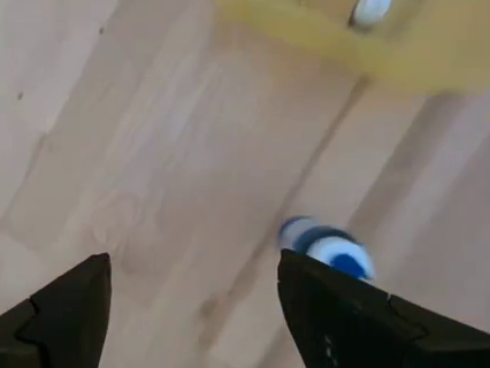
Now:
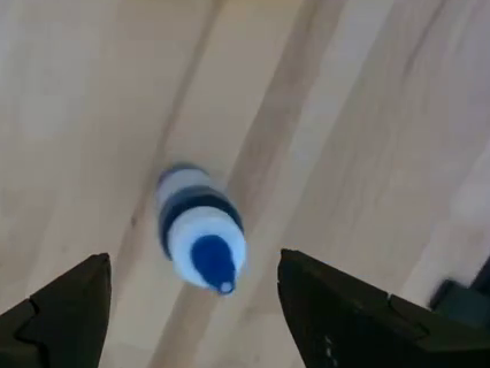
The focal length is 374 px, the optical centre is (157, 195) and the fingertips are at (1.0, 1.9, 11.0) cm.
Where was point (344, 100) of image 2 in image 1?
[453, 185]
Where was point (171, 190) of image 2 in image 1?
[300, 229]
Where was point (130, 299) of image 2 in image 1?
[241, 318]
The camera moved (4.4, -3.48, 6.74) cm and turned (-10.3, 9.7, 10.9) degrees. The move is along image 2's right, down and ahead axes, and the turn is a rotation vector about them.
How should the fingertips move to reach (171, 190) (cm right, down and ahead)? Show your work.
Same point in image 1: (300, 229)
Lens distortion: small
Without the rotation = (300, 229) rotated by (10.3, -9.7, -10.9) degrees = (229, 141)
Disparity in x = 229 - 171 = 58 px
Pixels from centre = 229 - 157 = 72 px
Depth = (focal length * move right - pixels from centre * move ahead) / disparity = (374 * 4.4 - 72 * 6.74) / 58 = (1645.6 - 485.28) / 58 = 1160.32 / 58 = 20.0 cm
Right of the camera = (x - centre x) * depth / focal length = (171 - 157) * 20.0 / 374 = 0.7 cm
Down from the camera = (y - centre y) * depth / focal length = (190 - 195) * 20.0 / 374 = -0.3 cm
From the fingertips = (right, down, depth) - fingertips = (0.7, -0.3, 20.0) - (1.0, 1.9, 11.0) = (-0.3, -2.2, 9.0) cm
Between the fingers? no
